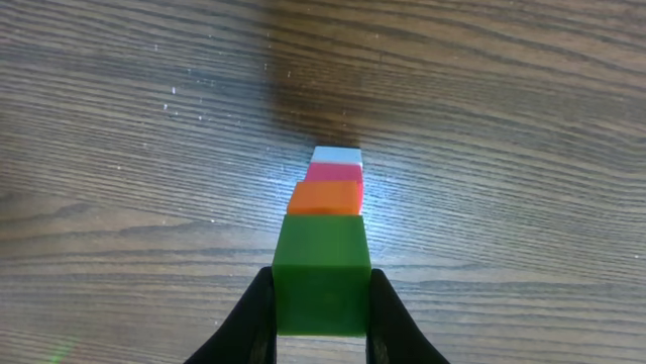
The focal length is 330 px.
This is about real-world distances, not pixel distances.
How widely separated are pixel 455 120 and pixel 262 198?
11.9 cm

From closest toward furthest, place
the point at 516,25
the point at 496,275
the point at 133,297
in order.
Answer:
the point at 516,25
the point at 496,275
the point at 133,297

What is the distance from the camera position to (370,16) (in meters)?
0.16

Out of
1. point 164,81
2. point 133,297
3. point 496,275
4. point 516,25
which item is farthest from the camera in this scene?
point 133,297

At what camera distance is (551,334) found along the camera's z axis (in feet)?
0.73

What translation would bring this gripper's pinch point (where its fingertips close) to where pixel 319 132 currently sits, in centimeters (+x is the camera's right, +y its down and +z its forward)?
(-0.1, -6.0, 8.5)

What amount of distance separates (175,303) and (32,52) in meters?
0.17

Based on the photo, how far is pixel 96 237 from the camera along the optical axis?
0.22m

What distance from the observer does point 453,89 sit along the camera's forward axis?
0.17 m

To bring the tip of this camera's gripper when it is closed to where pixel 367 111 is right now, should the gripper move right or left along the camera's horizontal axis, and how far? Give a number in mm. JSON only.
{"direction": "right", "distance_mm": 25}

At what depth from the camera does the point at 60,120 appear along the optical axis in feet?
0.63

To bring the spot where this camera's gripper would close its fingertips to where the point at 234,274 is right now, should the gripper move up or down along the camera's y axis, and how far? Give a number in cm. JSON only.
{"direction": "down", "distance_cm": 2.9}

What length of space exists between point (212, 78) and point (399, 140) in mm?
107

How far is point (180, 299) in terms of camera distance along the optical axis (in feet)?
0.77

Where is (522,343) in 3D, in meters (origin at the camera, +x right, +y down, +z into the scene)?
(0.139, 0.109, 0.227)

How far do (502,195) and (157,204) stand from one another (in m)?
0.21

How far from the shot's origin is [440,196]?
0.19 metres

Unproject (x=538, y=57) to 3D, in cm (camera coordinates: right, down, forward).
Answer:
(10.9, -6.4, 16.4)

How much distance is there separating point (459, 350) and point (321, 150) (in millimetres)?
175

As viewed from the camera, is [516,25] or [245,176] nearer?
[516,25]

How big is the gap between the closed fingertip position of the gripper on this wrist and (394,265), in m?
0.12

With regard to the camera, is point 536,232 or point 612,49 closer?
point 612,49

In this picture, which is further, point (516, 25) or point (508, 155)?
point (508, 155)

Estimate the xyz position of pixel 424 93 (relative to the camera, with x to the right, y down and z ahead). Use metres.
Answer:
(0.054, -0.048, 0.174)

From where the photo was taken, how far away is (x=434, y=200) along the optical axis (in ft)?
0.64

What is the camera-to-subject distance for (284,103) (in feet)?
0.59

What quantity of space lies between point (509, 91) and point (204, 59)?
0.528 feet
